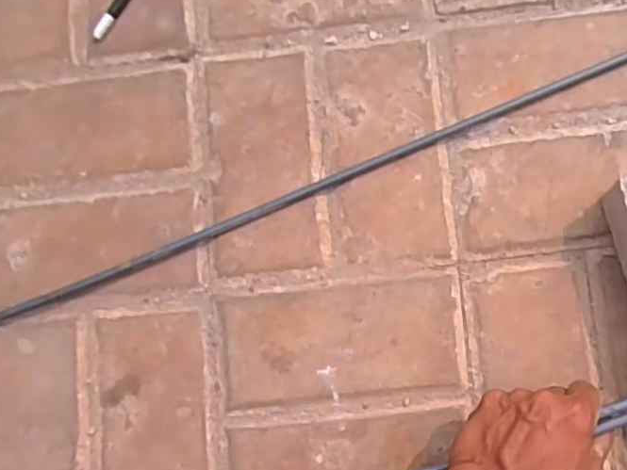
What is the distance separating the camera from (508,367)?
0.47 metres

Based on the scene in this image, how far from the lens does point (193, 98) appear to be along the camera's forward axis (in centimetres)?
58.6

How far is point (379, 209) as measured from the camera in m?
0.53

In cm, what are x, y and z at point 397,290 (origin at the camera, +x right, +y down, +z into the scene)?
(7.2, 4.7, 50.7)

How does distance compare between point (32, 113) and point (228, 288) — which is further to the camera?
point (32, 113)

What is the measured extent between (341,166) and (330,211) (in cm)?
4.2

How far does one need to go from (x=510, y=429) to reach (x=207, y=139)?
0.35 m

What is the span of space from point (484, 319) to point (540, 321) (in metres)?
0.05

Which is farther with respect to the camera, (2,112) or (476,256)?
(2,112)

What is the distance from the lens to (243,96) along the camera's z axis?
574 millimetres

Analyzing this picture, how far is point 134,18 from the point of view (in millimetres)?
615

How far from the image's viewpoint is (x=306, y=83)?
565 millimetres

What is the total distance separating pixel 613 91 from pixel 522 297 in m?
0.19

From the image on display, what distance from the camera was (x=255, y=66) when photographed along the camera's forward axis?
22.83 inches

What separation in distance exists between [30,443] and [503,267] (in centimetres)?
41.8

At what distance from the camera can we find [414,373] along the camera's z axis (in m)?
0.49

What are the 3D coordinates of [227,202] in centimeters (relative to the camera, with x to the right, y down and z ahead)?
(-6.7, -2.6, 55.7)

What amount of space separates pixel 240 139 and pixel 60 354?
0.774 ft

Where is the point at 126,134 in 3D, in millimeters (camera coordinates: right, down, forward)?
(-154, -84, 590)

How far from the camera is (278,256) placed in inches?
21.16
